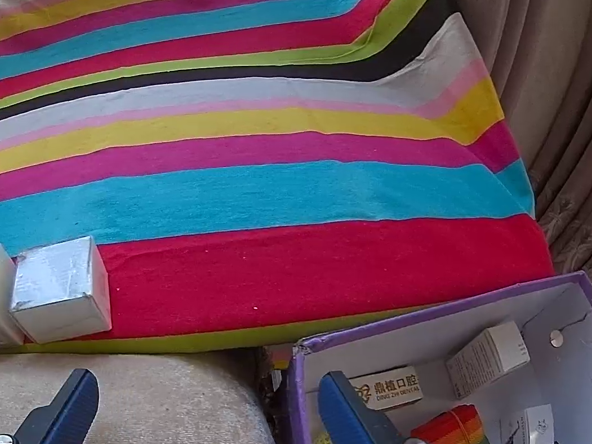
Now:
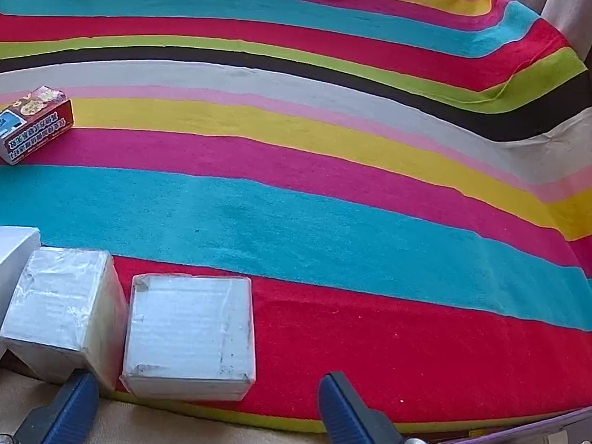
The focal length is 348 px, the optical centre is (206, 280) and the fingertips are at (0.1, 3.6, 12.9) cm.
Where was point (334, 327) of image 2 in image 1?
[184, 264]
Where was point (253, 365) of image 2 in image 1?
[103, 295]
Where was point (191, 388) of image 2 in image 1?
[59, 317]
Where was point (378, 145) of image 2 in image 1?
[235, 118]
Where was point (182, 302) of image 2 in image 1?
[46, 261]
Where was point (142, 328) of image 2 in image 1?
[21, 282]
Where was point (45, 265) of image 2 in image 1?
out of view
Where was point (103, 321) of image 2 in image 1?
[1, 286]
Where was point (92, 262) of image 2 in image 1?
out of view
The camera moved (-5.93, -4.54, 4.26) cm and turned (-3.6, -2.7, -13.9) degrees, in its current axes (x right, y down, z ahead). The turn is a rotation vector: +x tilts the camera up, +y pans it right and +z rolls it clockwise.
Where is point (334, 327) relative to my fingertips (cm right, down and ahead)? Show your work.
In image 1: (184, 264)
Lens distortion: small
Without the rotation = (184, 264) rotated by (3.6, 2.7, 13.9) degrees = (207, 239)
Parallax in x = 207 - 334 = -127 px
Pixels from centre = 207 - 206 = 1 px
Depth = (focal length * move right - pixels from centre * move ahead) / parallax = (348 * (-5.93) - 1 * 4.26) / (-127) = (-2063.64 - 4.26) / (-127) = -2067.9 / (-127) = 16.3 cm
Right of the camera ≈ 6.3 cm
Down from the camera ≈ 2.3 cm
From the fingertips = (right, down, depth) - fingertips = (6.3, 2.3, 16.3) - (0.1, 3.6, 12.9) = (6.2, -1.3, 3.4) cm
Between the fingers? no
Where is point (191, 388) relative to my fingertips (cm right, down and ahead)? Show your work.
In image 1: (59, 317)
Lens distortion: small
Without the rotation = (59, 317) rotated by (3.6, 2.7, 13.9) degrees = (76, 261)
Parallax in y = 261 - 388 = -127 px
Pixels from centre = 261 - 280 = -19 px
Depth = (focal length * move down - pixels from centre * move ahead) / parallax = (348 * (-4.54) - (-19) * 4.26) / (-127) = (-1579.92 - (-80.94)) / (-127) = -1498.98 / (-127) = 11.8 cm
Right of the camera = (x - centre x) * depth / focal length = (191 - 206) * 11.8 / 348 = -0.5 cm
Down from the camera = (y - centre y) * depth / focal length = (388 - 280) * 11.8 / 348 = 3.7 cm
From the fingertips = (right, down, depth) - fingertips = (-0.5, 3.7, 11.8) - (0.1, 3.6, 12.9) = (-0.6, 0.1, -1.1) cm
Between the fingers? yes
